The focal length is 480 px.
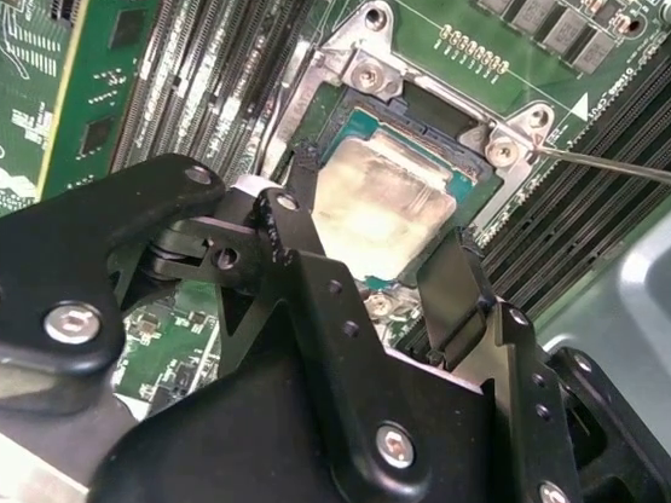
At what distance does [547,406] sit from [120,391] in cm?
19.0

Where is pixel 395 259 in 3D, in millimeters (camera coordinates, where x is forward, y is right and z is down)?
(156, 20, 2)

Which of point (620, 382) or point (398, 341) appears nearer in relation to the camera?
point (620, 382)

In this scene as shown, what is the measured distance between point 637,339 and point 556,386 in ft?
0.267

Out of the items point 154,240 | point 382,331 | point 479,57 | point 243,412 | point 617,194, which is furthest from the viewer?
point 382,331

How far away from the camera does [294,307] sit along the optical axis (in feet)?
0.279

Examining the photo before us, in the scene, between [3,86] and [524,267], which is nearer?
[3,86]

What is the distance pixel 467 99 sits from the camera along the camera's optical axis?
0.134 meters

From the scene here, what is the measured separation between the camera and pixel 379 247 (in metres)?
0.153

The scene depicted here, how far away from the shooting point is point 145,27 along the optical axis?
11.7 centimetres

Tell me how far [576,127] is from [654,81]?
23mm

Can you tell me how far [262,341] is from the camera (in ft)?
0.310

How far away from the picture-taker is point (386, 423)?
6.4cm

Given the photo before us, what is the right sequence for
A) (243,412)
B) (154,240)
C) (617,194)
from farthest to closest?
(617,194) > (154,240) > (243,412)

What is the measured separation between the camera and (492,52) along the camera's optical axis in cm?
12.7

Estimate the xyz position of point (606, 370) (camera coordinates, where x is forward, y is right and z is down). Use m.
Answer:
(0.160, 0.092, 0.040)

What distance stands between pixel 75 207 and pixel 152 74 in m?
0.065

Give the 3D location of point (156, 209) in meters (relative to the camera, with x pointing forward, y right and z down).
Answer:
(0.089, -0.033, -0.008)

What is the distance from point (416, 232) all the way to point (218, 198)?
0.068 meters

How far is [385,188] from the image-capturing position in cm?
14.2

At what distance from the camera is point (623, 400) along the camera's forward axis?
104 millimetres

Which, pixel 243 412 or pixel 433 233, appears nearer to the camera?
pixel 243 412

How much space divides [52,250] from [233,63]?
0.261 feet
